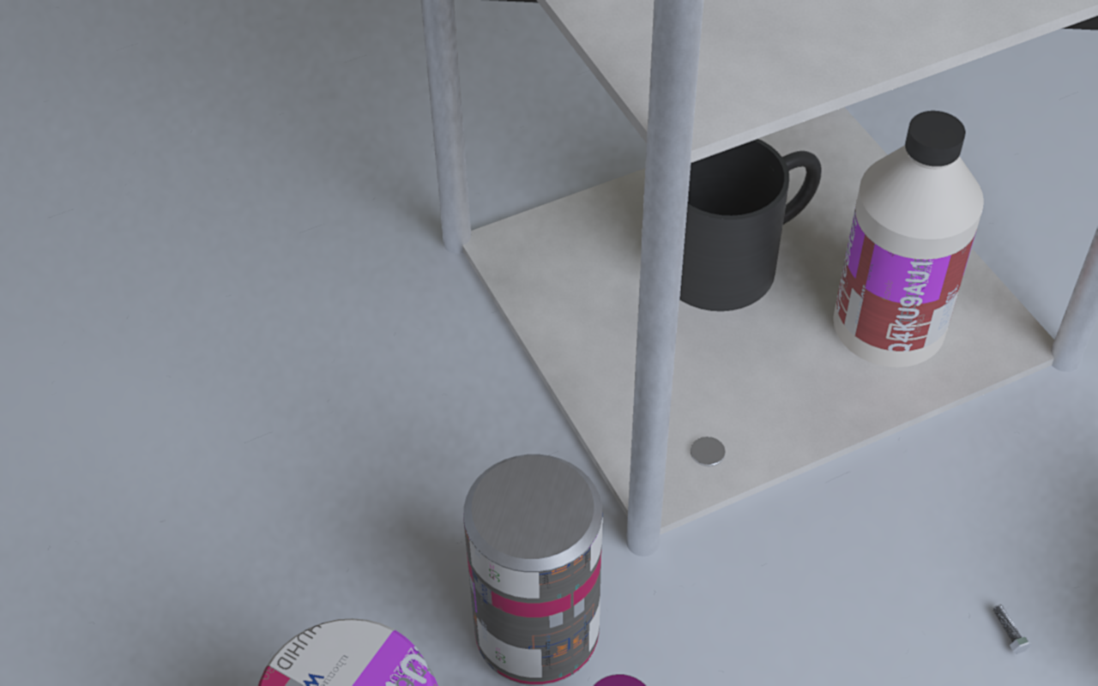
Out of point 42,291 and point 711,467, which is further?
point 42,291

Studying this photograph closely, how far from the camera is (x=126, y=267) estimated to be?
1.001 m

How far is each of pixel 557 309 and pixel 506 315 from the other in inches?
1.24

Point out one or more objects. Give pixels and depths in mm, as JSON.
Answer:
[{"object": "coin", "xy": [708, 451], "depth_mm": 895}, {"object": "can", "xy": [534, 567], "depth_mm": 720}]

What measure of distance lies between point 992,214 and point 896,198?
0.202 metres

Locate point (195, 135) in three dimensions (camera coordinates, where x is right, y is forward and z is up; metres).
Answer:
(-0.244, 1.078, 0.143)

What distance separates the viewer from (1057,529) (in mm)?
869

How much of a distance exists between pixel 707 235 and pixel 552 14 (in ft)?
0.802

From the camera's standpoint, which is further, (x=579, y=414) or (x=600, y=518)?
(x=579, y=414)

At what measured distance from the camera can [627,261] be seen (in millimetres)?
990

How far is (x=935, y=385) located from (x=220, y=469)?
0.421 m

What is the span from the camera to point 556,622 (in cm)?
76.0

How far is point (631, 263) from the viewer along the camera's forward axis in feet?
3.246

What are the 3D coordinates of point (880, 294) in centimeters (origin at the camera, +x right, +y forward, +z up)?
(18.9, 89.1, 2.8)

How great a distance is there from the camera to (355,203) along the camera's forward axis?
40.74 inches

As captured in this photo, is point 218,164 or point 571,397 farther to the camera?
point 218,164

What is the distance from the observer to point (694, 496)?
0.878 meters

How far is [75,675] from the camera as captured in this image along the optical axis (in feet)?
2.689
